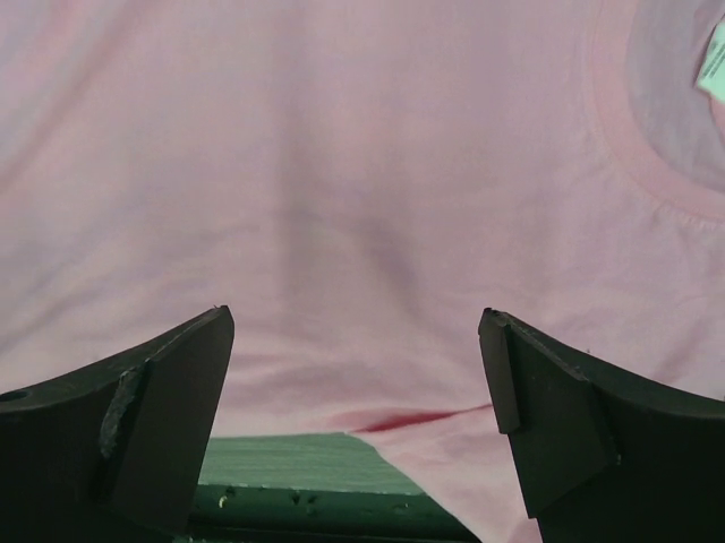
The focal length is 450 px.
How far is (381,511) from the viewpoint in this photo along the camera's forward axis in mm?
291

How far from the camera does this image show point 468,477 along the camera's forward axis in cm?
27.7

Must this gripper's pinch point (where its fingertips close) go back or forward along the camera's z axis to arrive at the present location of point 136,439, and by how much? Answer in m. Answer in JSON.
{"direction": "back", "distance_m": 0.060}

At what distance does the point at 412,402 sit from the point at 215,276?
0.476 ft

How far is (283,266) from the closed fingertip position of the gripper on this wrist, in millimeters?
131

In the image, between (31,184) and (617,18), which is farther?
(31,184)

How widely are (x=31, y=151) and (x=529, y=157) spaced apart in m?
0.306

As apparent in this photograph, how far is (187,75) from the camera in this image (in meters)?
0.262

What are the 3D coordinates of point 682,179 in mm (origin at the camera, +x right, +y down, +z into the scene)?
(177, -51, 245)

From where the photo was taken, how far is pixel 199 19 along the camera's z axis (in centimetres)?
25.7

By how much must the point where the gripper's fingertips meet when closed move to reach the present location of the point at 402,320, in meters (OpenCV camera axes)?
(0.026, 0.012, 0.119)

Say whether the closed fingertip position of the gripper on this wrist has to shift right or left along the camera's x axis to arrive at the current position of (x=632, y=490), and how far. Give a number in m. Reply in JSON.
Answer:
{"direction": "right", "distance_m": 0.046}

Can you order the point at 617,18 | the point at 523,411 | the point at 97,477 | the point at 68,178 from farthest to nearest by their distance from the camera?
1. the point at 68,178
2. the point at 617,18
3. the point at 523,411
4. the point at 97,477

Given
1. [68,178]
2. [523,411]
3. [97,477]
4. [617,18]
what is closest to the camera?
[97,477]

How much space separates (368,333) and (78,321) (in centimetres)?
19.2

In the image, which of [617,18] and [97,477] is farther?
[617,18]

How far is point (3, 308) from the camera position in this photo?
0.293 metres

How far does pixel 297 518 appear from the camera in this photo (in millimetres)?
300

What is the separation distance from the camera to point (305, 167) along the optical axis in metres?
0.262

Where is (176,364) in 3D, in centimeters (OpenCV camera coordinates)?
(-4.6, 2.3, 10.8)

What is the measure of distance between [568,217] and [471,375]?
0.108 metres

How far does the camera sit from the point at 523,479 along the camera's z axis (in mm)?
117

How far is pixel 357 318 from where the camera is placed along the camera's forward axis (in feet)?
0.889

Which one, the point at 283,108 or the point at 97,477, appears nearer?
the point at 97,477

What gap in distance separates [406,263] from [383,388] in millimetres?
79

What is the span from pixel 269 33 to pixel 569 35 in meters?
0.169

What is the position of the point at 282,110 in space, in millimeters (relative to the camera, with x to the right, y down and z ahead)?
(-48, -95, 260)
